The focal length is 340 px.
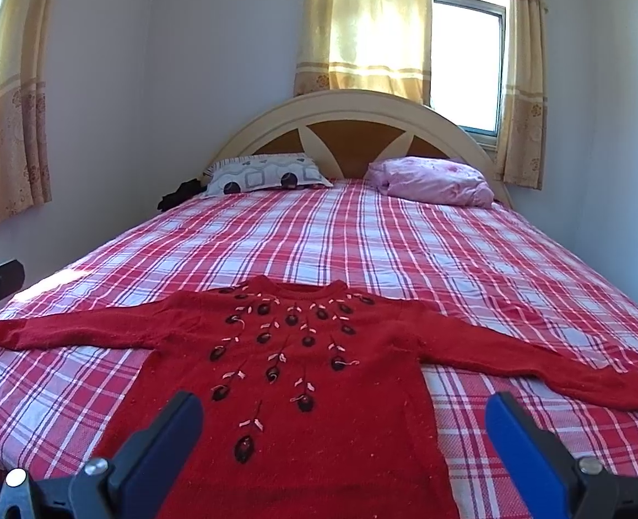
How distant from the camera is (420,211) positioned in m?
1.290

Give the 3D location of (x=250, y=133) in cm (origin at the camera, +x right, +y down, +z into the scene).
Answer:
(-42.8, -78.6, 196.6)

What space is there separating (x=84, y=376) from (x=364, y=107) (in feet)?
6.136

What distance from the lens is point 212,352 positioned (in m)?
0.432

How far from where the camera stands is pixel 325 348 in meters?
0.448

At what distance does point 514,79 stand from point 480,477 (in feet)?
6.828

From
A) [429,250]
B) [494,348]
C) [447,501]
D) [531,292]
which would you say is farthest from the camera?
[429,250]

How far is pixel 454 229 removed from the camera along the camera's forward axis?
1096mm

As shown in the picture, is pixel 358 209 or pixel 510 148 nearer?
pixel 358 209

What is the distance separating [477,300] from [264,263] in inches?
17.81

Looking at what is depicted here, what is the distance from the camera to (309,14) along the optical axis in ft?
5.434

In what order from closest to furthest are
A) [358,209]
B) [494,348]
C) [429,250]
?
[494,348]
[429,250]
[358,209]

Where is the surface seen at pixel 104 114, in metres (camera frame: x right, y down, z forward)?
(-1.313, -0.921, 1.635)

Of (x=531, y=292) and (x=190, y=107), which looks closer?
(x=531, y=292)

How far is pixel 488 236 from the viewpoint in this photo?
1.025 m

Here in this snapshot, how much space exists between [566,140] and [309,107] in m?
1.669

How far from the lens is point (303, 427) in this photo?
31.5 cm

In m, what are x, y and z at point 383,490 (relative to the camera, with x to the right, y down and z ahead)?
(0.054, 0.199, 0.240)

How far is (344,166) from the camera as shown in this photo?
1961 mm

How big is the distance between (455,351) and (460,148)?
66.90 inches

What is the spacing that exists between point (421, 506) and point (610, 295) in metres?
0.813

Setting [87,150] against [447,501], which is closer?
[447,501]

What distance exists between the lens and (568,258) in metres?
0.908
